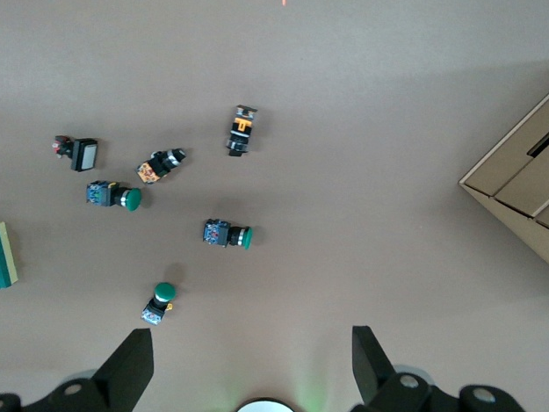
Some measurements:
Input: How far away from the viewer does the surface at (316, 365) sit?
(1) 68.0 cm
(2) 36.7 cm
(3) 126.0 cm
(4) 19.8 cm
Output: (1)
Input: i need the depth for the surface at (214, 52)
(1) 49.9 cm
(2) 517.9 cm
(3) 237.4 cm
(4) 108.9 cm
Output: (1)
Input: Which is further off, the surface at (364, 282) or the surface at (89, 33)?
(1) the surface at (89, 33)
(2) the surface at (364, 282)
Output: (2)
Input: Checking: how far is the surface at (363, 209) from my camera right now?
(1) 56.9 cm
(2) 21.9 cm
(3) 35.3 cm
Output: (1)
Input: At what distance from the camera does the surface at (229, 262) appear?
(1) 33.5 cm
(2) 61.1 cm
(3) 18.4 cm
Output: (2)
